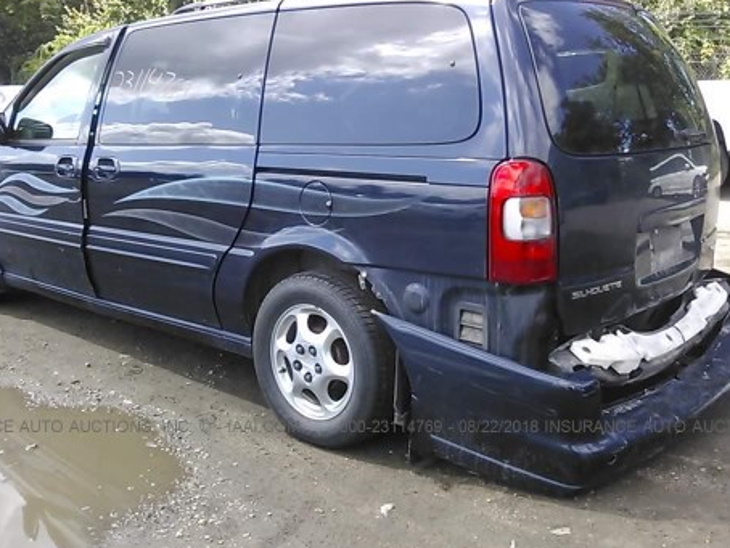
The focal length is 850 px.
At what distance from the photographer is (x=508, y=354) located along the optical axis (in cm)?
317

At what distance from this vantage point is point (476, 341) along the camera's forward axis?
324 centimetres

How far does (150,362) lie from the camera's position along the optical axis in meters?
4.92

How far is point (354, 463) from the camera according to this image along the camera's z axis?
3672 mm

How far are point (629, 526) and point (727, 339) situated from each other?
51.2 inches

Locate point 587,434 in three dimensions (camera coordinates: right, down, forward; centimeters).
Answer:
(80, 58, 313)

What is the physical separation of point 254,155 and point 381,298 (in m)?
0.95

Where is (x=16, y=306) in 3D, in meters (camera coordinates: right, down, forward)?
(-2.48, 0.23, 5.99)

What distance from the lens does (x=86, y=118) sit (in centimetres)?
475

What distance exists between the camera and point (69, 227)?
483cm

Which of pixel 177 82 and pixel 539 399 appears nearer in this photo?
pixel 539 399

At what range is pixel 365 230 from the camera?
345 cm

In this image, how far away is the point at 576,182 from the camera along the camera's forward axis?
10.4 feet

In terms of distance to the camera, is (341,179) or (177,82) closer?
(341,179)

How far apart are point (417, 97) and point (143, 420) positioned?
6.78ft

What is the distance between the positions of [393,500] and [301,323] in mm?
854

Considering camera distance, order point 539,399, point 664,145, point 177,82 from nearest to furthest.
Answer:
point 539,399 < point 664,145 < point 177,82

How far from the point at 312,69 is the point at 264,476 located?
1.77 metres

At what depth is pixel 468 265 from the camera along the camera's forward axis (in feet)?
10.5

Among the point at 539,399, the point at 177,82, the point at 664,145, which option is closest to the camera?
the point at 539,399

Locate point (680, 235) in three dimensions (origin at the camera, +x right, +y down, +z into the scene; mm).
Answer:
(1387, -172, 3806)

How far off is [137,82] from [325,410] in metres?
2.08
